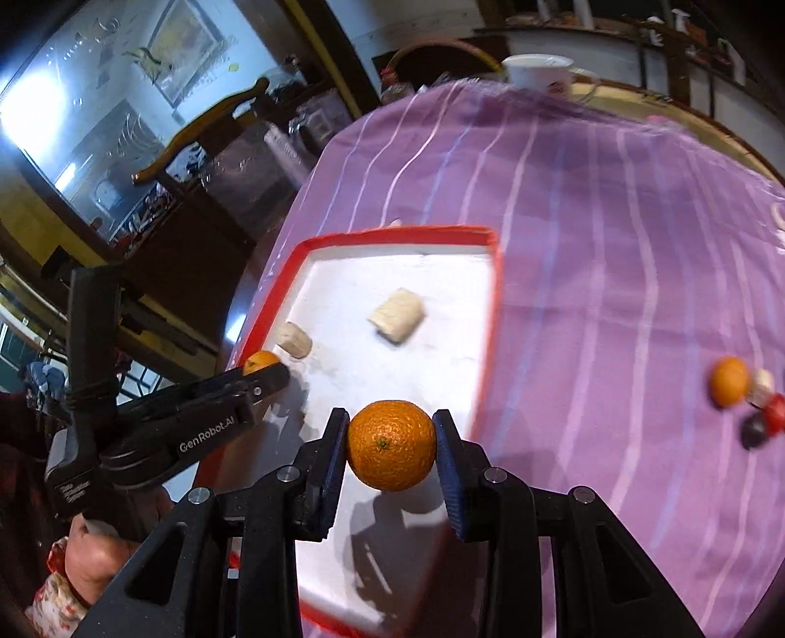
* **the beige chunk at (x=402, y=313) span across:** 38 mm
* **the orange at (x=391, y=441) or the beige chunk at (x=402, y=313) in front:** The orange
